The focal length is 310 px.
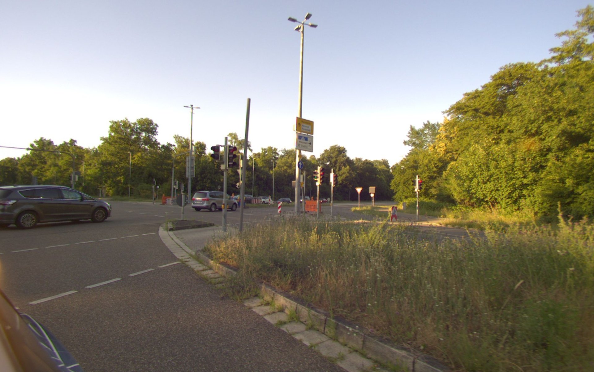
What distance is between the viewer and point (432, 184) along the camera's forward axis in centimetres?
4295

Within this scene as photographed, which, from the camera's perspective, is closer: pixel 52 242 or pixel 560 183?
pixel 52 242

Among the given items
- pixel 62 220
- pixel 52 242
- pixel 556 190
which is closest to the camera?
pixel 52 242

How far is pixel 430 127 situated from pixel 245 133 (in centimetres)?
6001

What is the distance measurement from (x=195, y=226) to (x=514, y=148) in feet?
87.7

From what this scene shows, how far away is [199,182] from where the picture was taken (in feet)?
213

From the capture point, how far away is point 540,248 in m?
4.45

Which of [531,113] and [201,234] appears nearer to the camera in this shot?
[201,234]

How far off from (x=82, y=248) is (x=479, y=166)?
26.2m

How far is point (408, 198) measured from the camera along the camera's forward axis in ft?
148

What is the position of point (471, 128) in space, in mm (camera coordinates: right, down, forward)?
(19727, -6052, 34061)

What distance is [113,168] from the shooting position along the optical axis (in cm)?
7088

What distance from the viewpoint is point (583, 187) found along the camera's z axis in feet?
62.9

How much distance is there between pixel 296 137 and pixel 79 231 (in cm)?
1424

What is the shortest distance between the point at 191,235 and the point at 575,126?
25.9m

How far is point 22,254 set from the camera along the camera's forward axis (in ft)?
22.9

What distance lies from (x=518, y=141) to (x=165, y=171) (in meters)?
72.5

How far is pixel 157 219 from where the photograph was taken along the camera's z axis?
17.2 m

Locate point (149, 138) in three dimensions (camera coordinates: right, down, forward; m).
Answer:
(-36.20, -11.52, 78.14)

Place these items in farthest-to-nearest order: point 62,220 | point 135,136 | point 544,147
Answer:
1. point 135,136
2. point 544,147
3. point 62,220

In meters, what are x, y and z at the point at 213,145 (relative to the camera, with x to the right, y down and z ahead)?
(-2.97, -1.43, 11.58)

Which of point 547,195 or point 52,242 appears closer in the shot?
point 52,242

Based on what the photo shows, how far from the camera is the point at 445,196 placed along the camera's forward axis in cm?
3191
